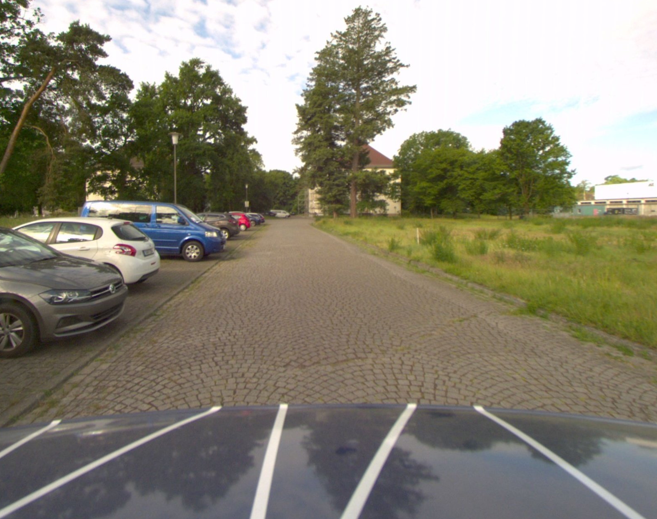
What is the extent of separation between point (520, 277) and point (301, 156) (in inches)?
2074

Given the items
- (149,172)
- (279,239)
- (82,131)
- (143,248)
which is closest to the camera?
(143,248)

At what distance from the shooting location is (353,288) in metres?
8.40

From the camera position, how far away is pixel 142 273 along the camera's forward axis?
7102 mm

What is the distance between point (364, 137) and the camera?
48.1 m

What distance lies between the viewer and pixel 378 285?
8.86 metres

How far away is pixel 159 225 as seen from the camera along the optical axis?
39.8 ft

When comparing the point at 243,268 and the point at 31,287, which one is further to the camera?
the point at 243,268

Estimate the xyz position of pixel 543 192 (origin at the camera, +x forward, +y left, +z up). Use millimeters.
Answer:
(42823, -22602, 7279)

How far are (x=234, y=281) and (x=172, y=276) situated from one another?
2080 mm

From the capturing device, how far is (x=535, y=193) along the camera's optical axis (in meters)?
44.0

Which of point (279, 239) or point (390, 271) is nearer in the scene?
point (390, 271)

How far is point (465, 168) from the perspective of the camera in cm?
5369

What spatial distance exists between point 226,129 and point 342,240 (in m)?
45.3

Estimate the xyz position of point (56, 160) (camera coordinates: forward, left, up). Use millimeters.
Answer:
(31664, 25148, 9002)

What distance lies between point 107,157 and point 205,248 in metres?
38.0

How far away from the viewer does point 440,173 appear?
62.0 metres

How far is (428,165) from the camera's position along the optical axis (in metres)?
59.1

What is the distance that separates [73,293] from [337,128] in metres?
50.3

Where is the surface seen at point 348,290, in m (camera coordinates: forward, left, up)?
(8.19, -0.37, -0.64)

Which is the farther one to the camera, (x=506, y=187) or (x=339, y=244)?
(x=506, y=187)

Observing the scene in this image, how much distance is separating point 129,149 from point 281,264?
39282 millimetres

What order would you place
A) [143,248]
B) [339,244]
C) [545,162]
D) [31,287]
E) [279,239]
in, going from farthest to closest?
[545,162]
[279,239]
[339,244]
[143,248]
[31,287]
